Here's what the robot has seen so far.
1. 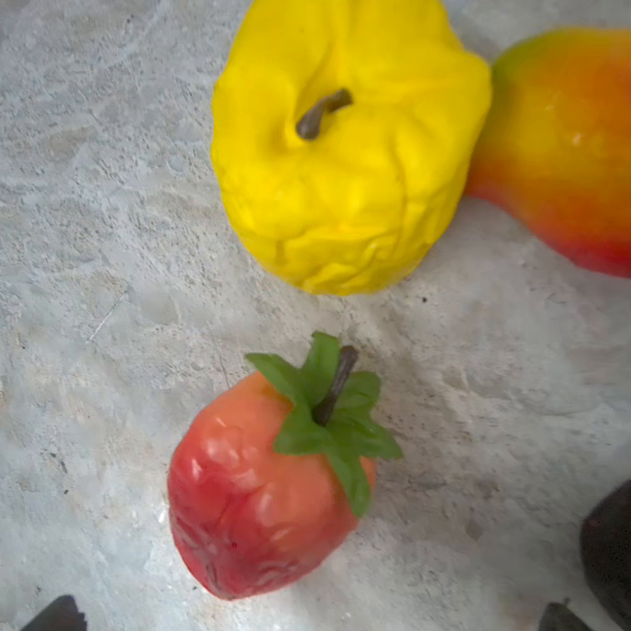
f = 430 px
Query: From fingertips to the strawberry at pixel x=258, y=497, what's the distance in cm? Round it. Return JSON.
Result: {"estimate_cm": 3}
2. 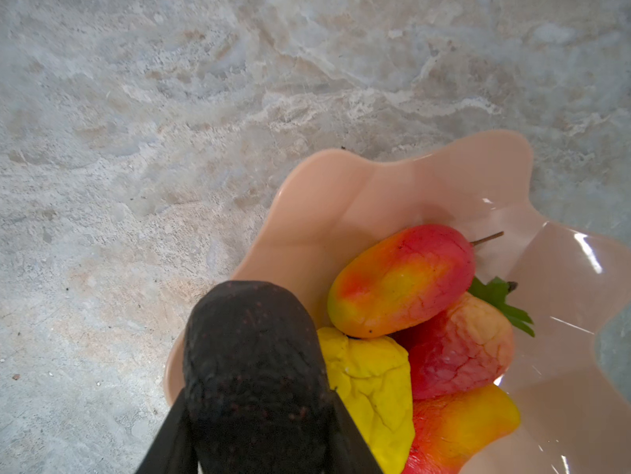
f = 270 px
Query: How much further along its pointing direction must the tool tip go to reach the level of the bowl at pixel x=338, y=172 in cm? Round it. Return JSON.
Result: {"estimate_cm": 7}
